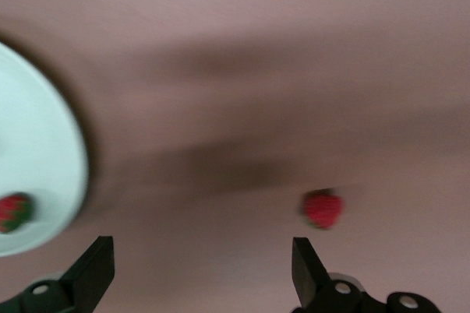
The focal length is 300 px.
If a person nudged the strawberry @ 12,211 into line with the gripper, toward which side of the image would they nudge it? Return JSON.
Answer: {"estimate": "right"}
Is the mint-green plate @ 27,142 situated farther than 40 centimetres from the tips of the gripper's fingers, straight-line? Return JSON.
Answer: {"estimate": false}
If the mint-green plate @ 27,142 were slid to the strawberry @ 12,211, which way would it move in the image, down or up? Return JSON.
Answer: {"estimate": "down"}
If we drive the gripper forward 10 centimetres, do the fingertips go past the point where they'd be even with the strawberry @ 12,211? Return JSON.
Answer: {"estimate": true}
